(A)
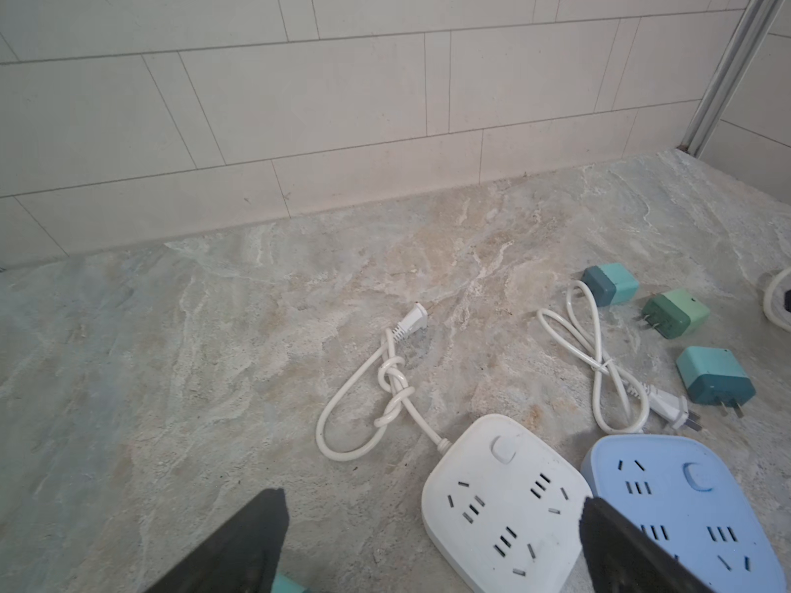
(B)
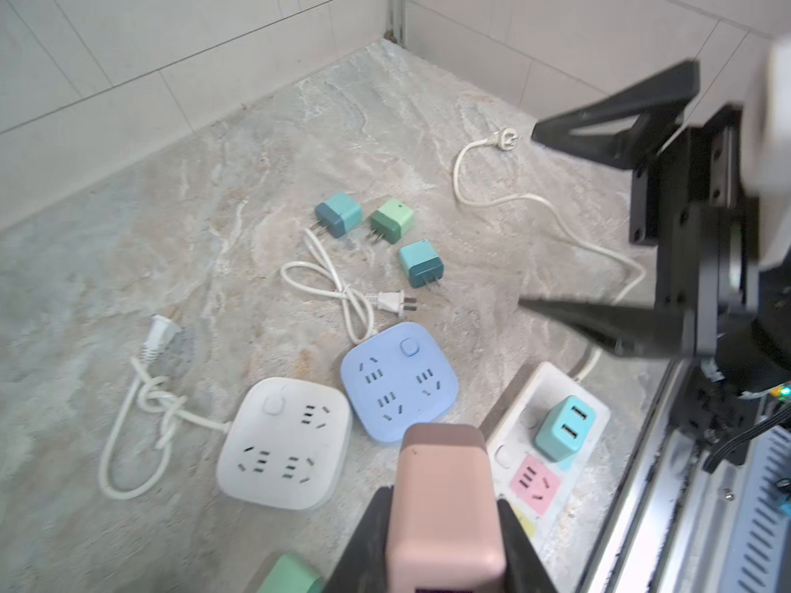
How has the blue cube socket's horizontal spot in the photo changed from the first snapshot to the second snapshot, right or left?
Left.
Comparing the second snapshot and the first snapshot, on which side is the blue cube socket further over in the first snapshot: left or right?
Right.
